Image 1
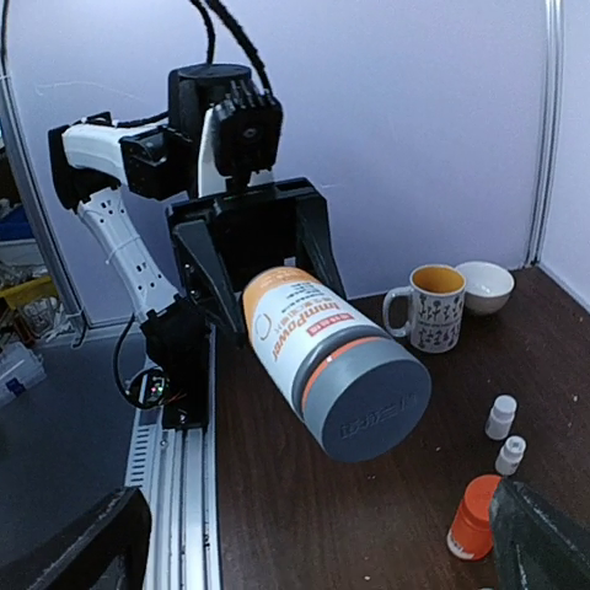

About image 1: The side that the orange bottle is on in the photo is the right.
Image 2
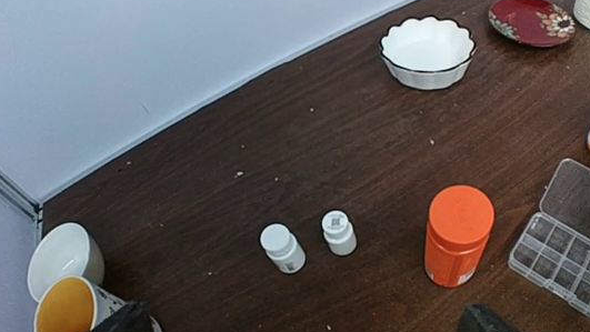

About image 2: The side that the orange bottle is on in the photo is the right.
